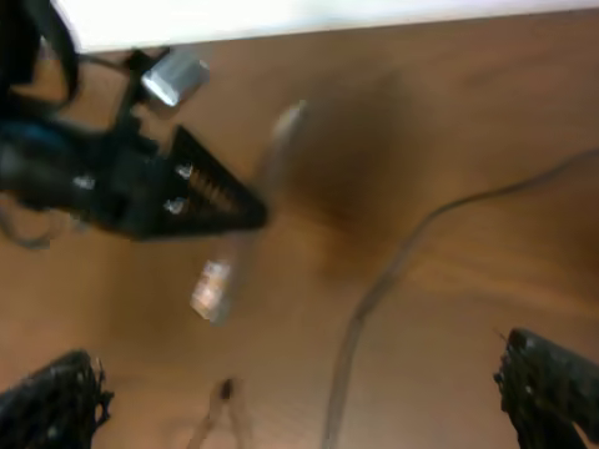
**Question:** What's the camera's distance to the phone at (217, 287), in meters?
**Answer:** The camera is 0.27 m from the phone at (217, 287).

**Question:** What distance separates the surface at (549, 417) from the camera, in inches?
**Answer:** About 3 in.

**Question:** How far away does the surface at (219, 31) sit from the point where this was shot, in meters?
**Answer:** Around 0.67 m.

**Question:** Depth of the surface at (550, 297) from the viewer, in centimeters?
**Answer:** The surface at (550, 297) sits about 34 cm away.

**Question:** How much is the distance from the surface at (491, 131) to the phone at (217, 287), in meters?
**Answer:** 0.33 m or so.

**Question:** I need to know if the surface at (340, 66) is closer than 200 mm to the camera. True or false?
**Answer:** false

